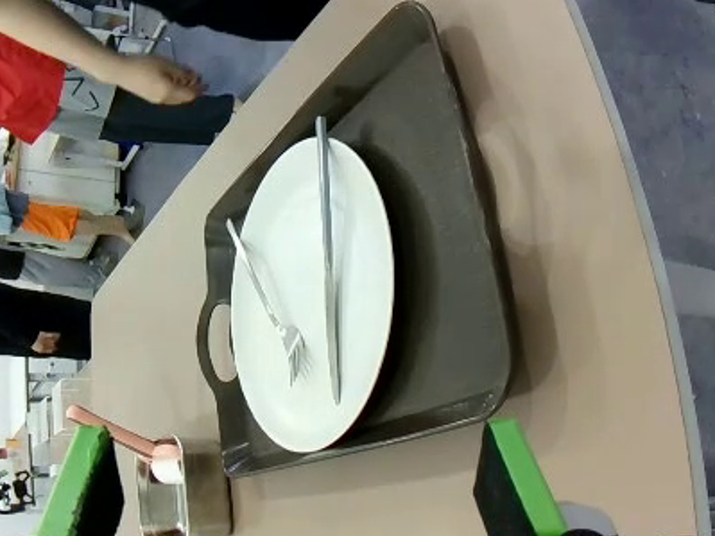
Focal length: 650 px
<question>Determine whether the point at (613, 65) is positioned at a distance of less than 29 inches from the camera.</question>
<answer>No.</answer>
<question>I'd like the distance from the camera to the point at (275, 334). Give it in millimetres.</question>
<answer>Around 573 millimetres.</answer>
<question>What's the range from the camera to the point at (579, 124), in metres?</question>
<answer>Around 0.344 metres.</answer>
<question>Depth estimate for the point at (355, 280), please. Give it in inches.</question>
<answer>Around 18.7 inches.</answer>
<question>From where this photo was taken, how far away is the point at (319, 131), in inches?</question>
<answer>Around 20.1 inches.</answer>
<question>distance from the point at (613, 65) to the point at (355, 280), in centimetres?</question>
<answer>Around 101.6 centimetres.</answer>
